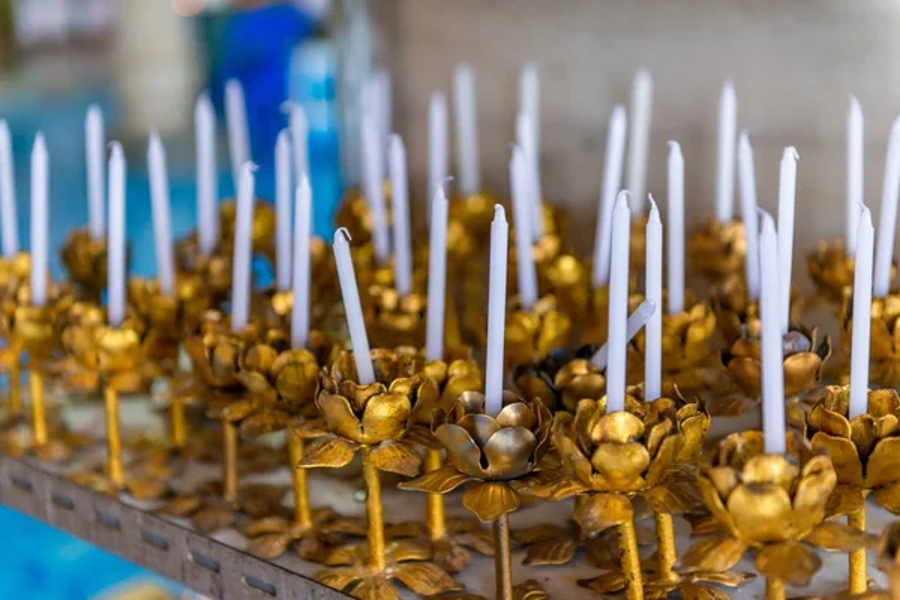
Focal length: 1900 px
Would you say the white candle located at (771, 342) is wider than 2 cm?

No.

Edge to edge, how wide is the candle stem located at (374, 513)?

1.1 cm.

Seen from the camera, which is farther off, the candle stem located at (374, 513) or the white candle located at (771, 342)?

The candle stem.

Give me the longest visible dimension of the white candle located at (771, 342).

13.1 cm.

